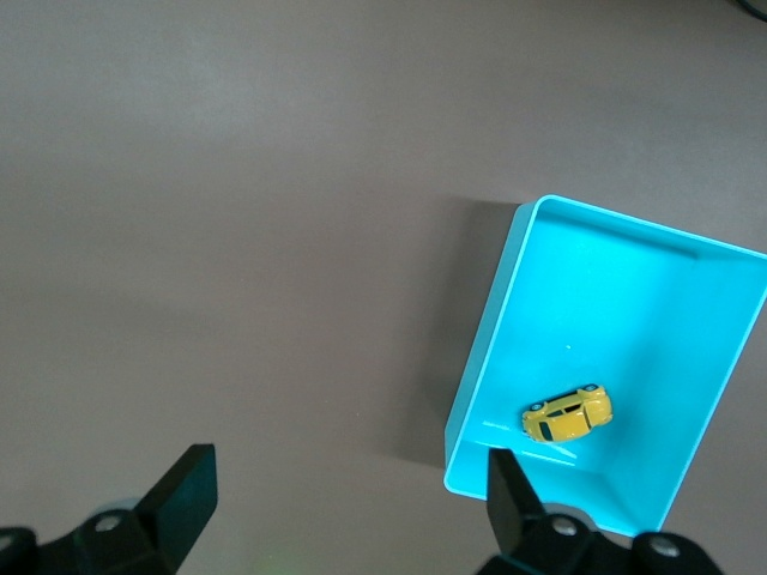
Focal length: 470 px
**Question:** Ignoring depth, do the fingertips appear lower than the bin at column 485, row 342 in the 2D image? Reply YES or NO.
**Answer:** YES.

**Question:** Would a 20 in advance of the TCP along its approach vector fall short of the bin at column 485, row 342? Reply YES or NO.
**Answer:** NO.

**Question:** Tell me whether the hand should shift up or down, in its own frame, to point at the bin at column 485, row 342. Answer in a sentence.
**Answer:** In the gripper frame, pointing straight at the bin at column 485, row 342 requires the gripper to move down.

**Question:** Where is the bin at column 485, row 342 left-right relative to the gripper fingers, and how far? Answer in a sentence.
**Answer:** The side offset from the fingertips to the bin at column 485, row 342 works out to 11.2 cm right.

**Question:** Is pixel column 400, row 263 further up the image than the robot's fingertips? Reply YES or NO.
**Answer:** YES.

